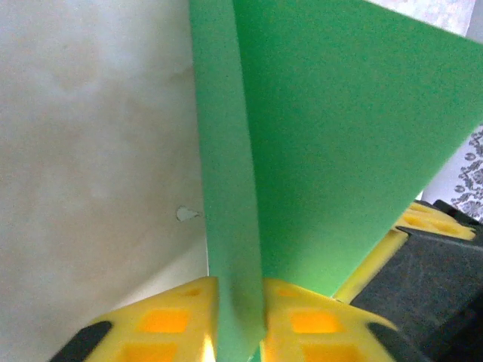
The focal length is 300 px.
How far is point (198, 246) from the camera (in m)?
0.11
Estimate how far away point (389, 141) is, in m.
0.09
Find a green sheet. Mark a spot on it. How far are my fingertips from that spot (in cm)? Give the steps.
Where the fingertips would meet: pixel (239, 291), depth ≈ 9.4 cm
Green sheet: pixel (361, 96), depth ≈ 8.4 cm
Ahead = object depth - fingertip depth = 8.4 - 9.4 = -1.0 cm
Right of the fingertips ≈ 3.5 cm
Down from the fingertips ≈ -5.9 cm
Total distance = √(ahead² + right² + down²) = √((-1.0)² + 3.5² + (-5.9)²) = 6.9 cm
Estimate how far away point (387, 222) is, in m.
0.10
